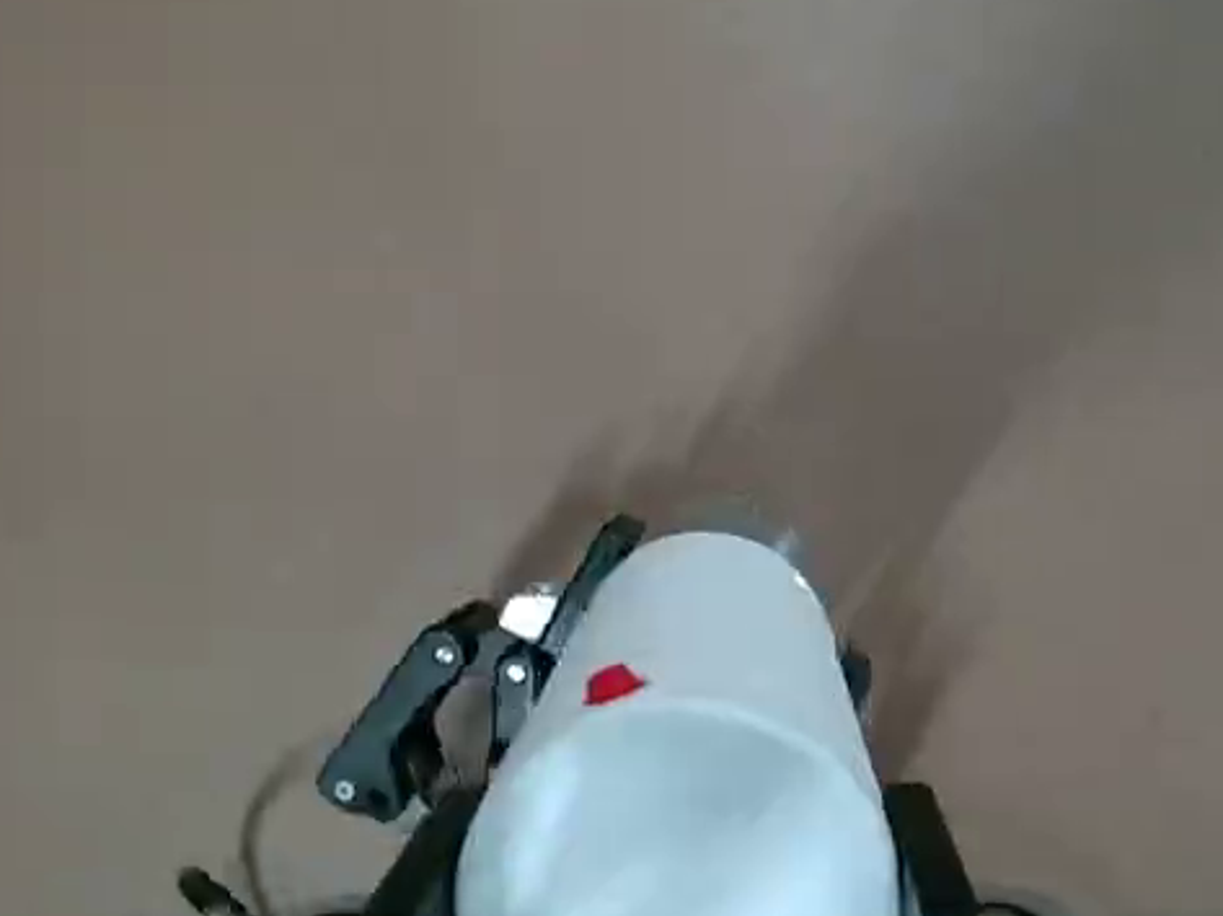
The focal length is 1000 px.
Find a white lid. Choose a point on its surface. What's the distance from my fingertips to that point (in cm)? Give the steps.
Where the fingertips would meet: pixel (695, 813), depth: about 15.6 cm
White lid: pixel (670, 834), depth: about 12.5 cm
Forward = object depth - fingertip depth = 12.5 - 15.6 = -3.1 cm
Right of the fingertips: about -0.1 cm
Down from the fingertips: about -0.8 cm
Total distance = sqrt(forward^2 + right^2 + down^2) = sqrt((-3.1)^2 + (-0.1)^2 + (-0.8)^2) = 3.2 cm
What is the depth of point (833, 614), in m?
0.307
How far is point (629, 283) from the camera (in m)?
0.297
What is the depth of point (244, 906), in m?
0.339
